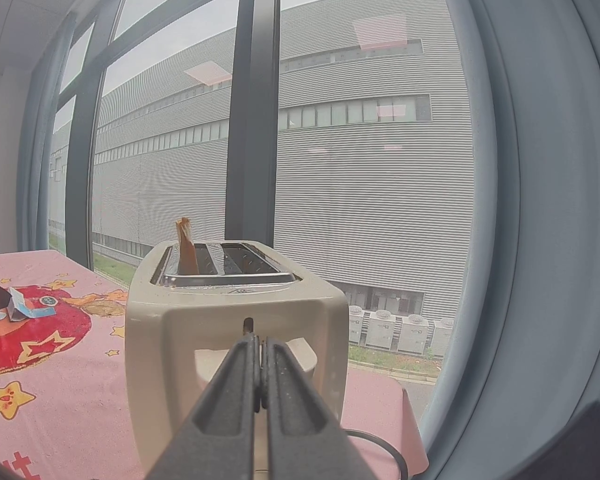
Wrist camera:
With the point at (111, 315) set to zero depth, the point at (256, 176) sits at 32 cm.
Of the point at (463, 149) and the point at (451, 404), the one nearer the lens is the point at (451, 404).
Of the point at (430, 254) and the point at (69, 83), the one with the larger depth is the point at (69, 83).
The point at (62, 277) is at a depth of 45 cm.
